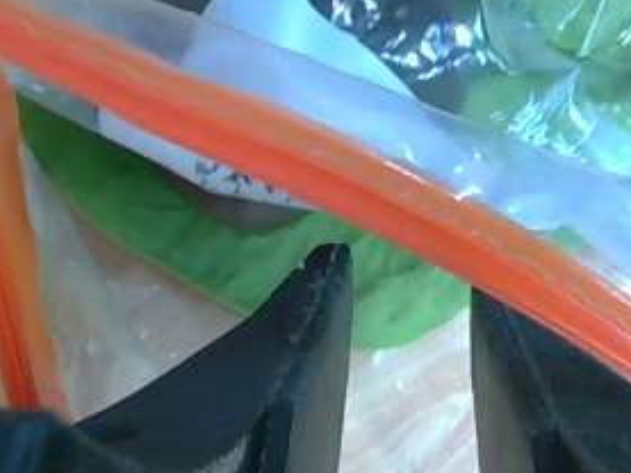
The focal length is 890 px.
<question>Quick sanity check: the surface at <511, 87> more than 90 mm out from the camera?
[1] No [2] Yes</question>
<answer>[2]</answer>
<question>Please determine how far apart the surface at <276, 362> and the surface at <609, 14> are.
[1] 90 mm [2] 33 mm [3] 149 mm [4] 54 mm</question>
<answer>[3]</answer>
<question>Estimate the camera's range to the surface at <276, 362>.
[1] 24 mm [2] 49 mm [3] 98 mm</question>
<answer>[3]</answer>
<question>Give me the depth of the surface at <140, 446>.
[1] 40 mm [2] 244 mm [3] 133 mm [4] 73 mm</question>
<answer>[4]</answer>
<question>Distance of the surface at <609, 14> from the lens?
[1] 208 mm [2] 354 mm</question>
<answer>[1]</answer>
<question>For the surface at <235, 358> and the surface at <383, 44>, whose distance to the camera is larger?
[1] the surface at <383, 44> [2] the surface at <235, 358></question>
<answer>[1]</answer>
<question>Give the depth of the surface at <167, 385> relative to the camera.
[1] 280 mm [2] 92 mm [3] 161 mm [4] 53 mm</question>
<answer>[2]</answer>
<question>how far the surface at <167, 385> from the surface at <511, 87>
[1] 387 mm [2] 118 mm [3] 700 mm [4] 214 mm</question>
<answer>[2]</answer>
